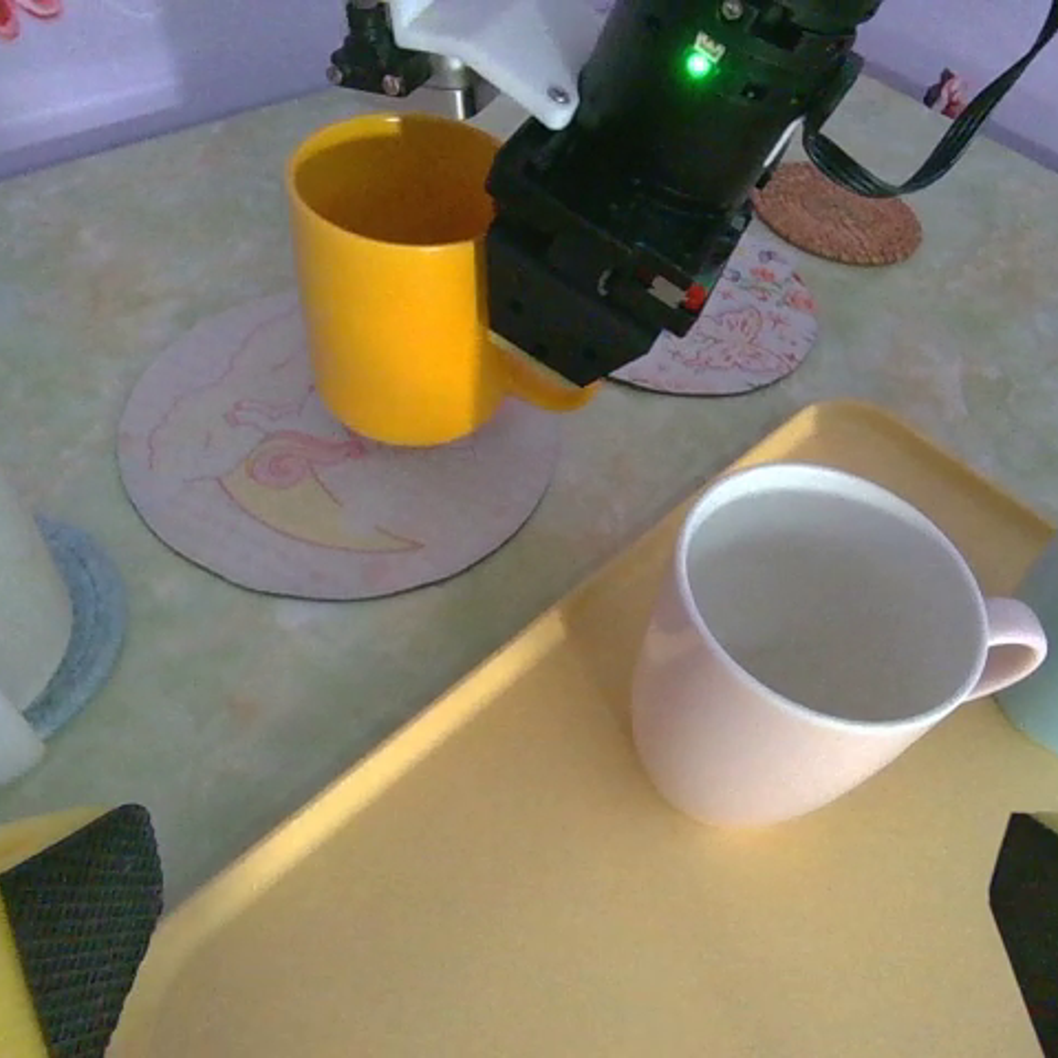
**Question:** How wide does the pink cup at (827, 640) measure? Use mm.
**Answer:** around 105 millimetres

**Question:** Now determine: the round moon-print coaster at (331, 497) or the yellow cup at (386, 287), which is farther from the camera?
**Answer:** the round moon-print coaster

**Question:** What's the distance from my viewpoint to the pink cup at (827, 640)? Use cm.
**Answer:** around 27.1 centimetres

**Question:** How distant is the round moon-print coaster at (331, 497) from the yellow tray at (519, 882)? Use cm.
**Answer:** around 16.4 centimetres

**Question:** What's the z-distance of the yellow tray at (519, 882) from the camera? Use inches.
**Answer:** around 10.2 inches

